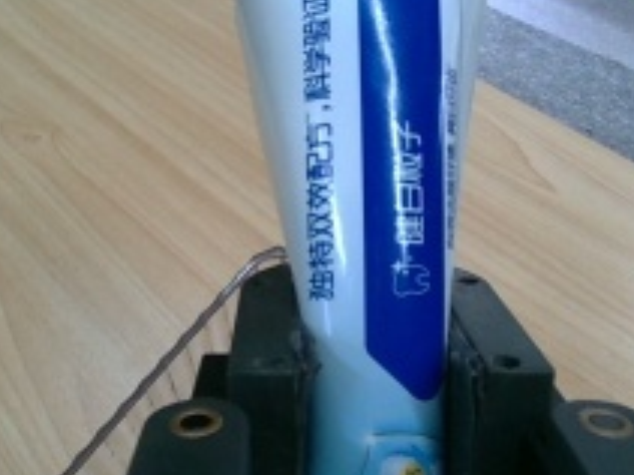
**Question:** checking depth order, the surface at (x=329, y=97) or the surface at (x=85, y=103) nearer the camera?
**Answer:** the surface at (x=329, y=97)

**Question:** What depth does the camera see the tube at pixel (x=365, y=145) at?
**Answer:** 3.1 inches

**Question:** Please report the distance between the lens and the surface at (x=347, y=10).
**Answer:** 3.1 inches

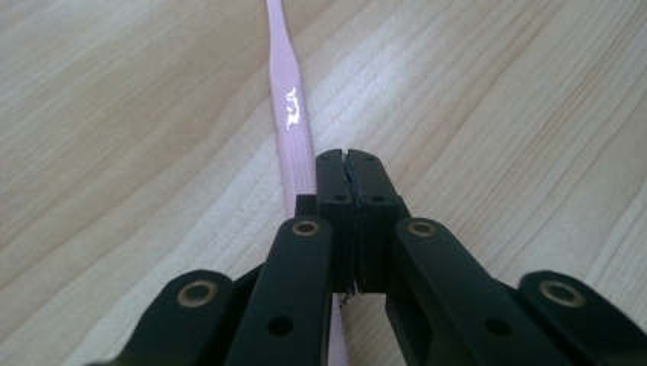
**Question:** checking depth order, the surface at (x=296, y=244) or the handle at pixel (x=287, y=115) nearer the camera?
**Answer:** the surface at (x=296, y=244)

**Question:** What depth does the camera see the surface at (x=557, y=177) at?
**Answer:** 5.0 inches

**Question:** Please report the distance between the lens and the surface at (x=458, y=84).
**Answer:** 5.4 inches

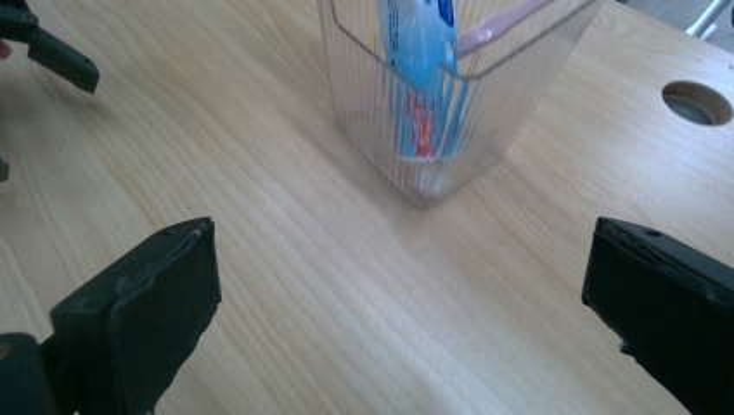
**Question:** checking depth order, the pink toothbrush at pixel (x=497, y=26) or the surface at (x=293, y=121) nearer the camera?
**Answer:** the pink toothbrush at pixel (x=497, y=26)

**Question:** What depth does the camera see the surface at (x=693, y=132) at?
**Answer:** 10.8 inches

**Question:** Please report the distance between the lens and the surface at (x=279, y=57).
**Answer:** 12.1 inches

